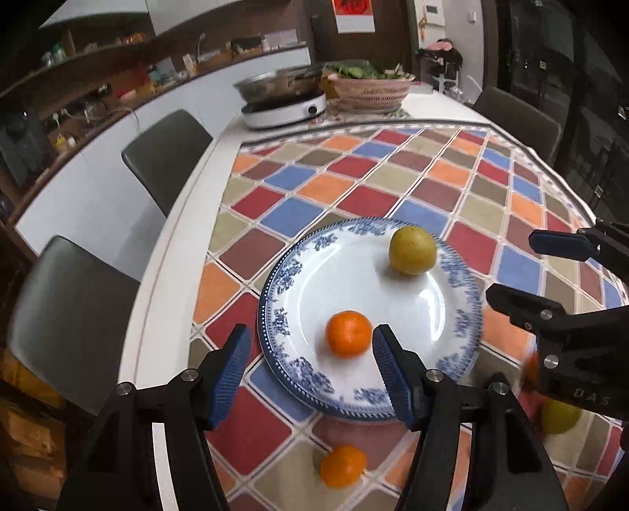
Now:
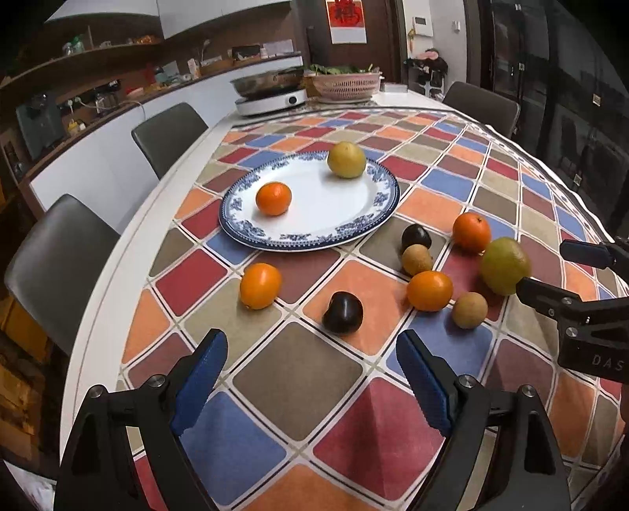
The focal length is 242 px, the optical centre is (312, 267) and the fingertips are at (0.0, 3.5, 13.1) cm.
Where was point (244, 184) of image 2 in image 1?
[283, 280]
